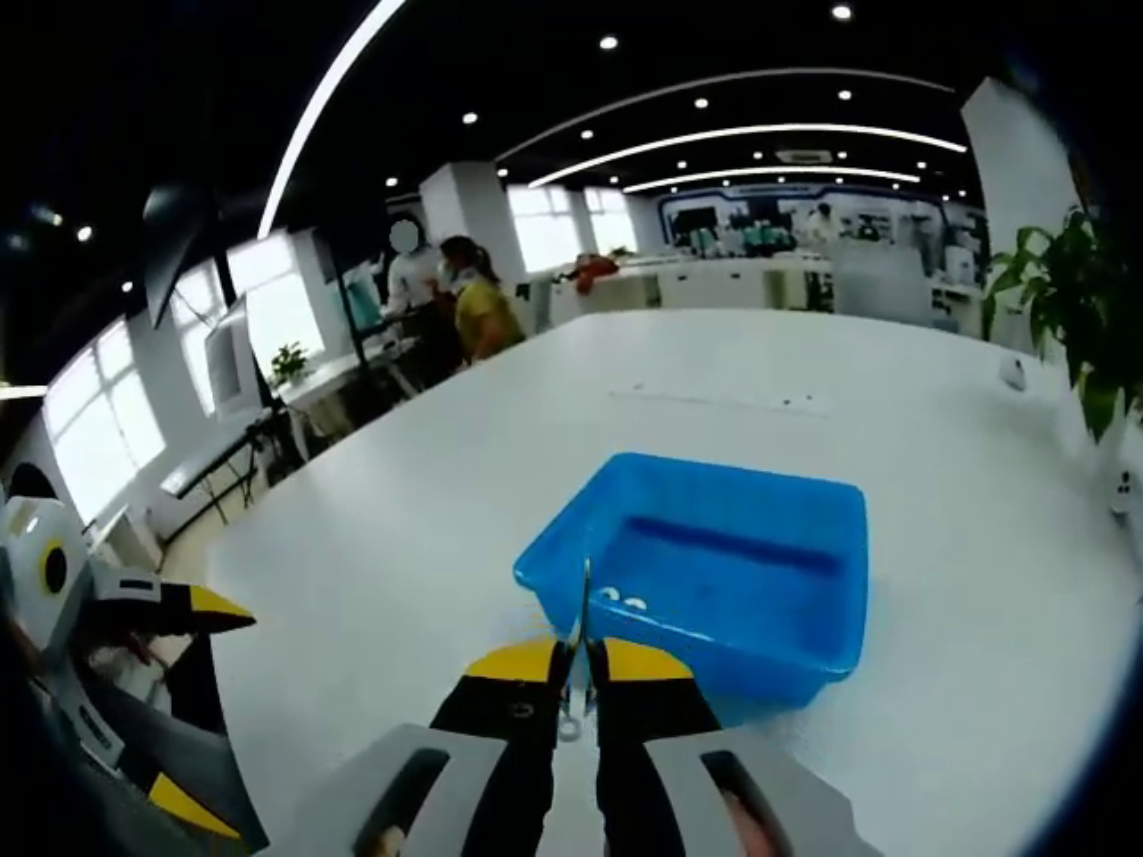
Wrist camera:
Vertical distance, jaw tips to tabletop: 71 mm
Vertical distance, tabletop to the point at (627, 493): 29 mm
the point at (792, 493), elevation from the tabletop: 45 mm
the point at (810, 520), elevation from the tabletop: 29 mm
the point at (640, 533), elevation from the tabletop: 0 mm
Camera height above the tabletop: 185 mm
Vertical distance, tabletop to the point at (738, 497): 36 mm
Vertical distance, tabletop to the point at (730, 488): 41 mm
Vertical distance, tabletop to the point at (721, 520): 18 mm
